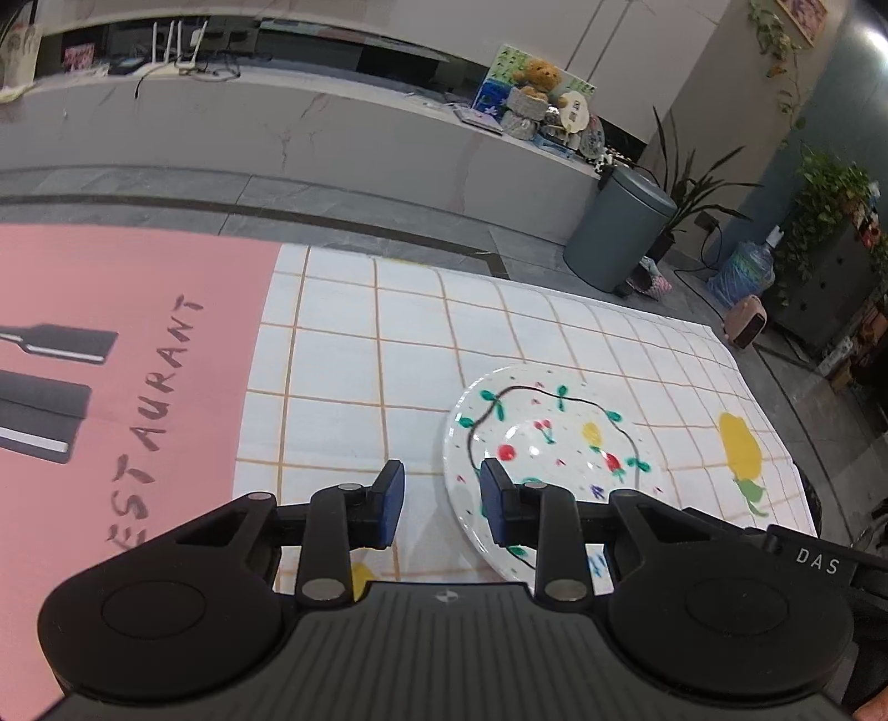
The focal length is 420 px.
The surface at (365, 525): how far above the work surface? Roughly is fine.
It's 3 inches up.
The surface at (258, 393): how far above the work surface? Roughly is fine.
Its height is 0 inches.
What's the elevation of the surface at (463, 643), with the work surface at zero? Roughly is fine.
Its height is 4 inches.
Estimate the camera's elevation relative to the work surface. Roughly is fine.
The camera is at 7 inches.
